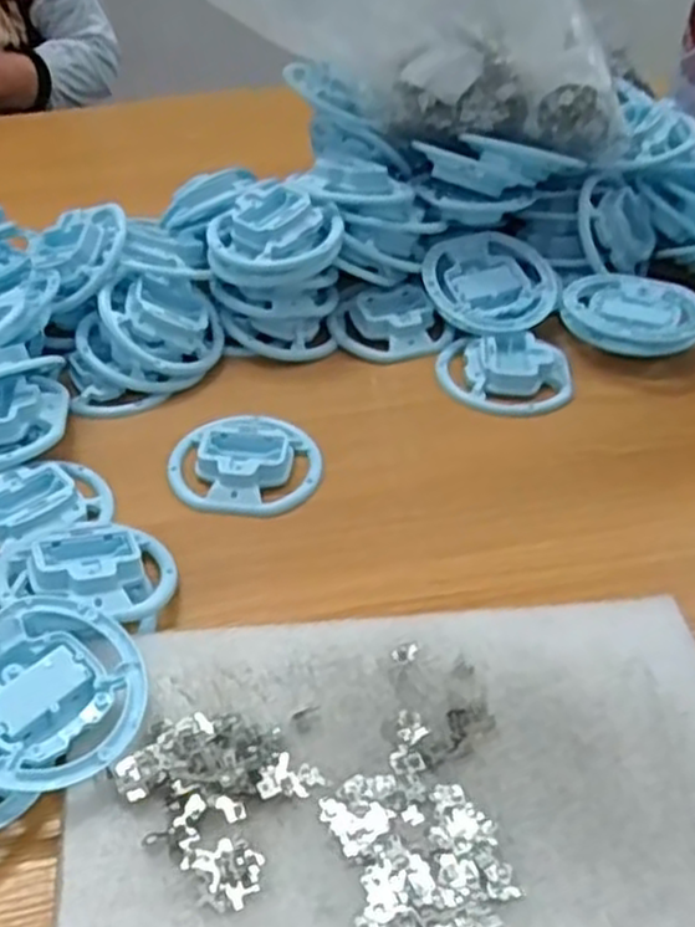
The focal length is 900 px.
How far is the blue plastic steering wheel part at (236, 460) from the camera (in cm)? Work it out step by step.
Edge pixels: (166, 466), (323, 466)
Actual span ≈ 10.7 cm
Apparent span = 323 − 166 = 157 px
Depth = focal length × actual span / apparent span = 900 × 10.7 / 157 = 61.3 cm
